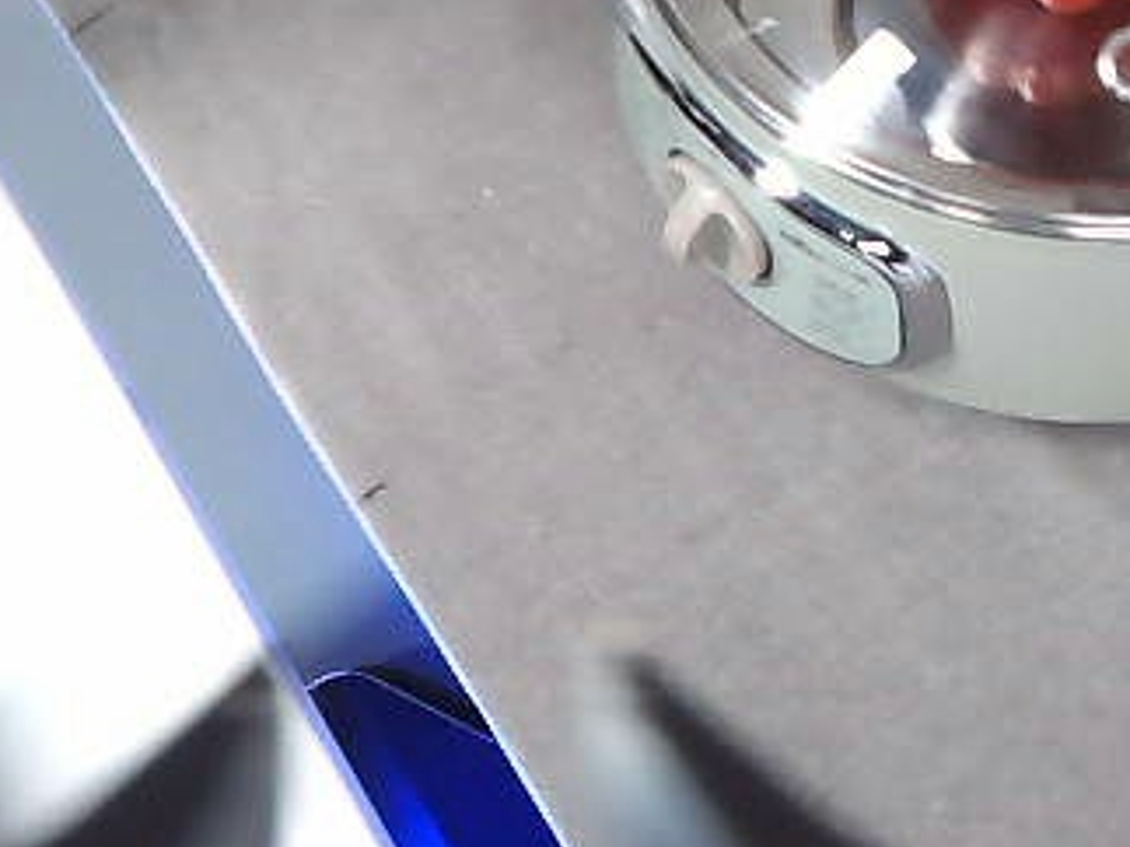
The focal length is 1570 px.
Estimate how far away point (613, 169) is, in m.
0.515
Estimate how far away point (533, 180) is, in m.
0.521
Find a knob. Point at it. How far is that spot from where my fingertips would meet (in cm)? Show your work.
Where the fingertips would meet: at (442, 680), depth ≈ 13.4 cm
Knob: at (708, 225), depth ≈ 40.2 cm
Ahead = object depth − fingertip depth = 40.2 − 13.4 = 26.8 cm
Right of the fingertips ≈ 6.8 cm
Down from the fingertips ≈ -6.4 cm
Distance = √(ahead² + right² + down²) = √(26.8² + 6.8² + (-6.4)²) = 28.4 cm
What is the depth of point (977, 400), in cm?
42.5
